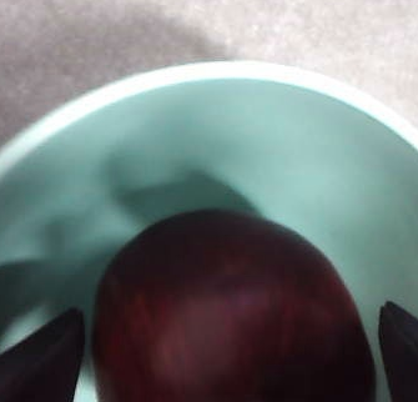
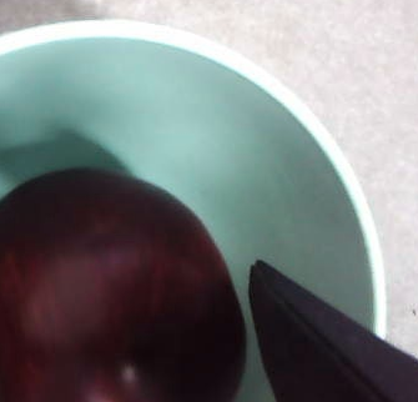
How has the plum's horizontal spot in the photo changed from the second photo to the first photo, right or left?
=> right
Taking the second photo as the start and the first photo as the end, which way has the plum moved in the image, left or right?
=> right
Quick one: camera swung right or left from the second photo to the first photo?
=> left
